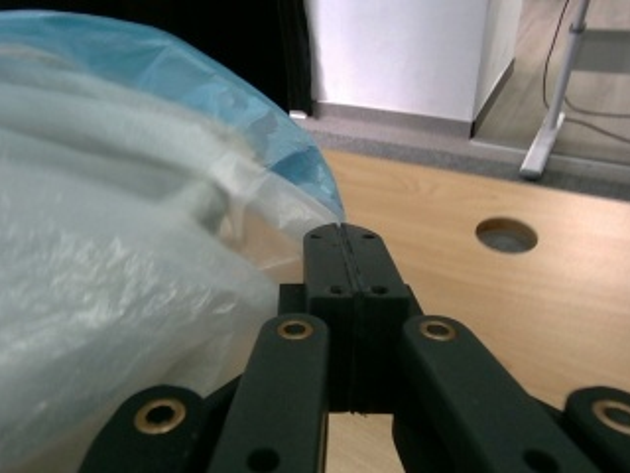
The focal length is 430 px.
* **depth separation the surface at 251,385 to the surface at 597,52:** 140.5 centimetres.
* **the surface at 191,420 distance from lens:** 5.5 centimetres.
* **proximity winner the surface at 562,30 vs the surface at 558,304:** The surface at 558,304.
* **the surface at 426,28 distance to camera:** 155.2 centimetres.
